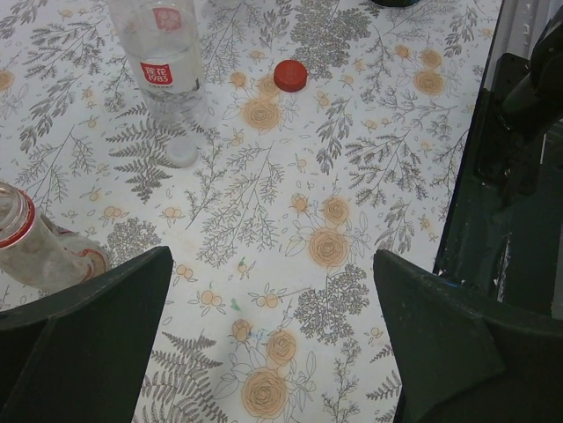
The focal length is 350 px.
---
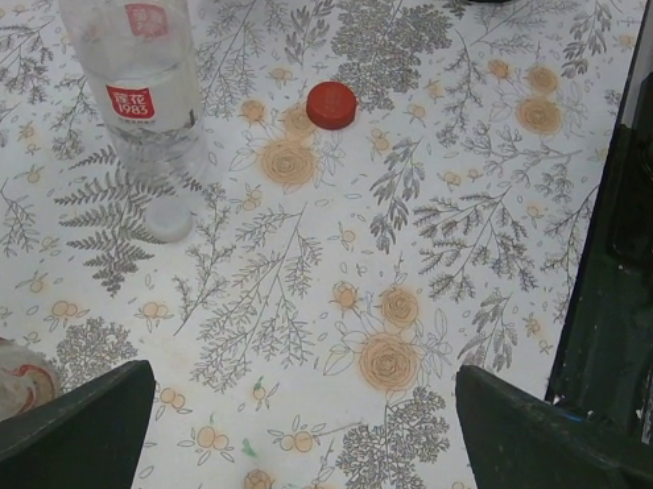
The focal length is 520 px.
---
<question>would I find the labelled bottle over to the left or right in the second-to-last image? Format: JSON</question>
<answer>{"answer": "left"}</answer>
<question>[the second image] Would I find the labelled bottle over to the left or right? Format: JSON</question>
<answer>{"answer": "left"}</answer>
